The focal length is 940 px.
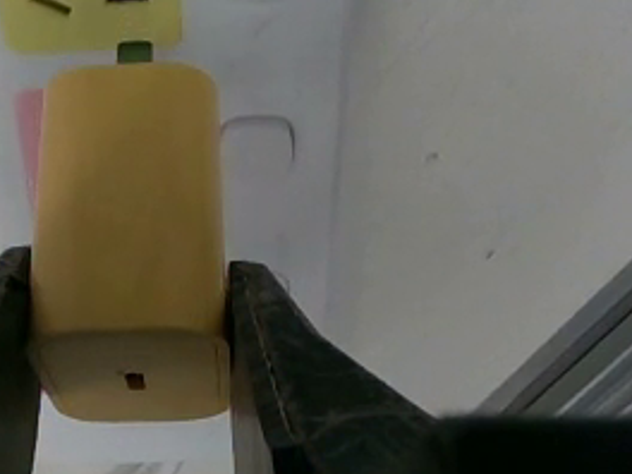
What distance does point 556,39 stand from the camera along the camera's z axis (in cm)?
22.3

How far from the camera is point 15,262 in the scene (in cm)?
13.5

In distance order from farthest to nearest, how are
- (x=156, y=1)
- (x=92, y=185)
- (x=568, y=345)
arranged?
(x=568, y=345) > (x=156, y=1) > (x=92, y=185)

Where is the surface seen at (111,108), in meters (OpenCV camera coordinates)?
(-0.030, -0.019, 0.137)

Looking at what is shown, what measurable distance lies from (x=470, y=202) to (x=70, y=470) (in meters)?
0.16

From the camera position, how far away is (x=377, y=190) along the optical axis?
0.24 metres

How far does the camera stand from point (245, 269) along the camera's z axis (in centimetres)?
13.8

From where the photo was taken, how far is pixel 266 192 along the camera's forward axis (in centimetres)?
20.3

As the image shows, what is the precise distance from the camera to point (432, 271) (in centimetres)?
26.5

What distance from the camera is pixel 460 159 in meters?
0.24

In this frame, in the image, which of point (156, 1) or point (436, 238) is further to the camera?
point (436, 238)

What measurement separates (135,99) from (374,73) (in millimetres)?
95

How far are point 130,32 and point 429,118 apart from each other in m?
0.09

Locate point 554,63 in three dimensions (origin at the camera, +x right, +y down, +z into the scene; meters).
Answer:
(0.055, -0.041, 0.226)

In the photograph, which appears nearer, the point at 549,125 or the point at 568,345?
the point at 549,125

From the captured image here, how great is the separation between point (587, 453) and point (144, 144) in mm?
107

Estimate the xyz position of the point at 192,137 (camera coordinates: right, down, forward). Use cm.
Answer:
(-1.8, -1.5, 13.6)

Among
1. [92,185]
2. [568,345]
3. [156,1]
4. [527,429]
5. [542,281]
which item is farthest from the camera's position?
[568,345]

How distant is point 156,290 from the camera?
0.411ft

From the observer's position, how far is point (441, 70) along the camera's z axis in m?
0.22

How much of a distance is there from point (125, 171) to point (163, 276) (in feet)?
0.06

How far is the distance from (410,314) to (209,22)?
0.414 feet

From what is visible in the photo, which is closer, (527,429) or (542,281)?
(527,429)
